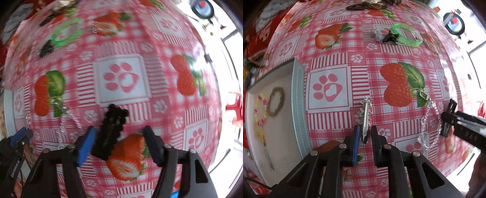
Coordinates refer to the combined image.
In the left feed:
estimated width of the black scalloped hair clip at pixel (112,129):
2.9 centimetres
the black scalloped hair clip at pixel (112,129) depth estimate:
11.7 centimetres
